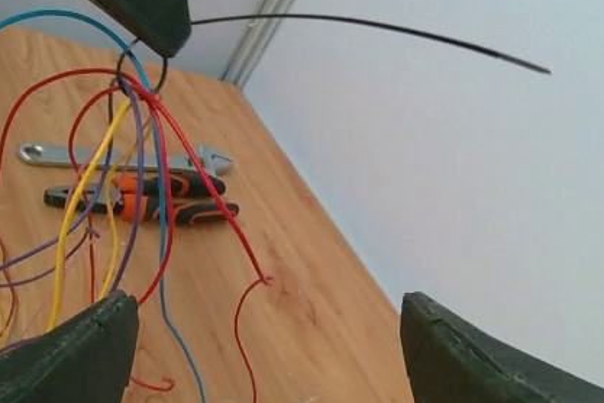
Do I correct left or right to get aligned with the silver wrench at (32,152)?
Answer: left
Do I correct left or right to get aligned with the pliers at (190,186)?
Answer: left
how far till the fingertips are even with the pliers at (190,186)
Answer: 329 millimeters
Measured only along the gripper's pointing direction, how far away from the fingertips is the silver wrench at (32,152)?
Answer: 305 millimeters
